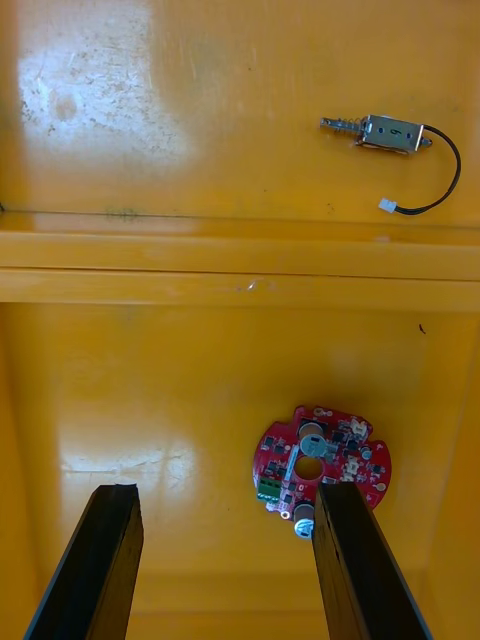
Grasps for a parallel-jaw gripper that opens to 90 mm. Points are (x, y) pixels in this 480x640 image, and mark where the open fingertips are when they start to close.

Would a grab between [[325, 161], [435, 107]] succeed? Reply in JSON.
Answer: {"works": false, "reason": "blocked"}

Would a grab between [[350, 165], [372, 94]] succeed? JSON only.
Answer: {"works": true}

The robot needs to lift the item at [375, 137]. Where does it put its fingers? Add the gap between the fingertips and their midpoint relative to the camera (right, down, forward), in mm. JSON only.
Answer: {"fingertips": [[358, 168], [374, 97]], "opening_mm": 37, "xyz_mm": [74, -96, 213]}

